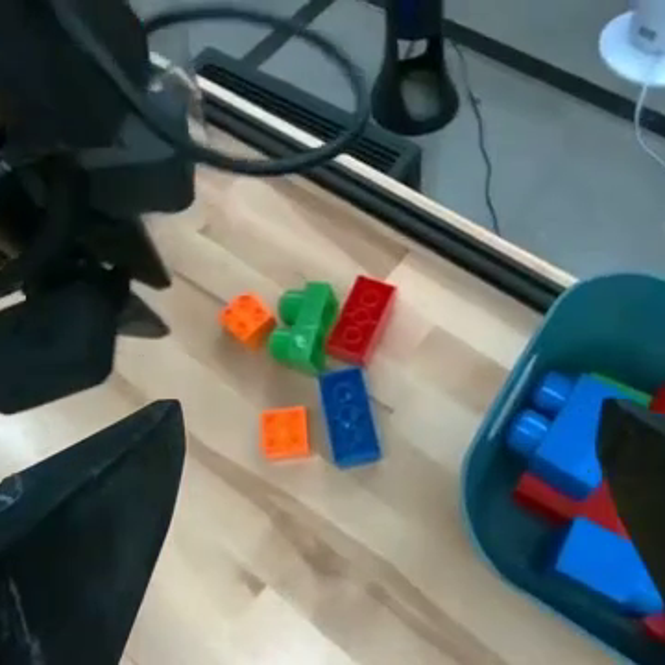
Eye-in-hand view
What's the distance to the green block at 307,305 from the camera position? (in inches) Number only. 17.4
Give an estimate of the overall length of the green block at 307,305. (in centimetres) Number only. 6.4
